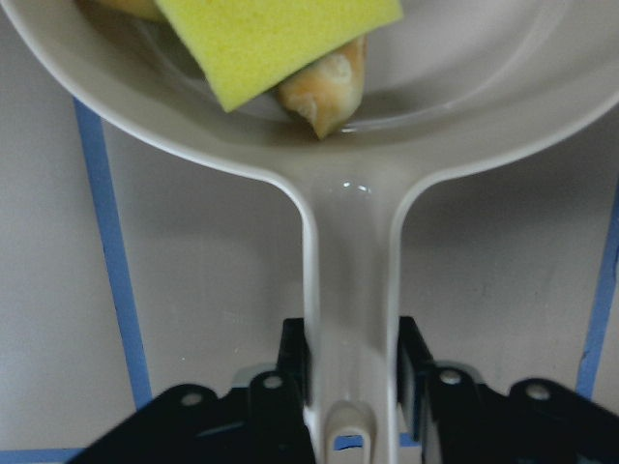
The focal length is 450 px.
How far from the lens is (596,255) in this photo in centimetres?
22.0

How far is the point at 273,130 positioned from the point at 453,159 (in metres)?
0.072

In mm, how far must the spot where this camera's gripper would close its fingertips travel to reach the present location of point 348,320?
12

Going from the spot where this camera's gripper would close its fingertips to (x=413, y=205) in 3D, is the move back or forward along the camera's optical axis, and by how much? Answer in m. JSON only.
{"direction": "forward", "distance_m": 0.050}

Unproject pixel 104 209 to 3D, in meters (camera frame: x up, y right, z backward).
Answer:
(0.010, -0.096, -0.204)

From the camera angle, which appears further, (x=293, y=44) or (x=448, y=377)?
(x=293, y=44)

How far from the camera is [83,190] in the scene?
201 millimetres

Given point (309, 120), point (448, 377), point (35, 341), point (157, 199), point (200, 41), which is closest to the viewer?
point (448, 377)

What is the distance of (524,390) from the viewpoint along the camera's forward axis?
0.346ft

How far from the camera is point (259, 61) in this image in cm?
13.6

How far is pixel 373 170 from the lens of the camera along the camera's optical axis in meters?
0.148

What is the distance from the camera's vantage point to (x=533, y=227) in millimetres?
215

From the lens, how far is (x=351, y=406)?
150mm

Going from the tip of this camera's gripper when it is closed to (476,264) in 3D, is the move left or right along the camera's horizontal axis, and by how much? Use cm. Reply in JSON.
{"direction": "right", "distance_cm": 6.6}

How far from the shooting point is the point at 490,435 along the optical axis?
0.085 m

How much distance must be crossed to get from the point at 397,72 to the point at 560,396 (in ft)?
0.442

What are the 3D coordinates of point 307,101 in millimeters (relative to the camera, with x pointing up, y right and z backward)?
(47, -4, -163)

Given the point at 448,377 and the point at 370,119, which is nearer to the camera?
the point at 448,377

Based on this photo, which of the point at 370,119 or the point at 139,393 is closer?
the point at 370,119

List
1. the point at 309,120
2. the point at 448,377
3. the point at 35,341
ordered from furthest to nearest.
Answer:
the point at 35,341 → the point at 309,120 → the point at 448,377

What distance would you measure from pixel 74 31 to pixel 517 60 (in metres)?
0.162

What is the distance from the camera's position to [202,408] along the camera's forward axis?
10.2 centimetres

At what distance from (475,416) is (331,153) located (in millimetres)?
98

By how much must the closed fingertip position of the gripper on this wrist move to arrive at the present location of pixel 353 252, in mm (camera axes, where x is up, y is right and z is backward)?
(31, 0, 11)

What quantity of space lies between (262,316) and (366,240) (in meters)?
0.097

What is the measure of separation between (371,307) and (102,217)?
5.22 inches

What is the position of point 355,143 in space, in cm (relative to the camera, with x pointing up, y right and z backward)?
(3.3, 1.4, -17.2)
